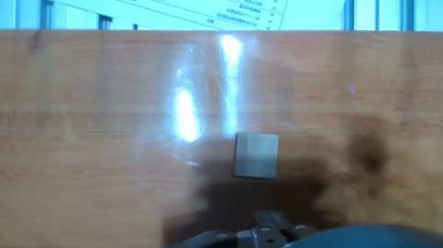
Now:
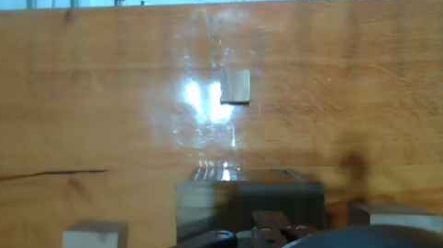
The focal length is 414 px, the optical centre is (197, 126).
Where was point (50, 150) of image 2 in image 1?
[2, 219]
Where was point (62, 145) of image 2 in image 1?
[19, 213]
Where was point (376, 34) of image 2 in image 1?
[440, 81]
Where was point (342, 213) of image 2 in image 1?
out of view
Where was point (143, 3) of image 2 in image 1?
[136, 27]
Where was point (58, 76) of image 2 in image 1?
[17, 119]
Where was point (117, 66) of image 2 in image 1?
[98, 109]
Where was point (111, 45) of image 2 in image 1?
[91, 81]
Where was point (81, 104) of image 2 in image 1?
[46, 158]
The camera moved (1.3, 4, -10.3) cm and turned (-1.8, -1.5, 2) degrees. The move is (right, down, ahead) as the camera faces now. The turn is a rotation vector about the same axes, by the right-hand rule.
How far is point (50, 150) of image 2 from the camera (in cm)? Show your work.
Match in image 1: (2, 219)
Lens distortion: small
With the camera's turn undone = (2, 219) rotated by (1.8, 1.5, -2) degrees = (19, 211)
Disparity in y = 211 - 150 = 61 px
Pixels from centre = 211 - 126 = 85 px
Depth = (focal length * move down - pixels from centre * move ahead) / disparity = (414 * 4 - 85 * (-10.3)) / 61 = (1656 - (-875.5)) / 61 = 2531.5 / 61 = 41.5 cm
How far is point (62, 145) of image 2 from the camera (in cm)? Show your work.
Match in image 1: (19, 213)
Lens distortion: small
With the camera's turn undone = (19, 213) rotated by (1.8, 1.5, -2) degrees = (36, 205)
Disparity in y = 205 - 145 = 60 px
Pixels from centre = 205 - 126 = 79 px
Depth = (focal length * move down - pixels from centre * move ahead) / disparity = (414 * 4 - 79 * (-10.3)) / 60 = (1656 - (-813.7)) / 60 = 2469.7 / 60 = 41.2 cm
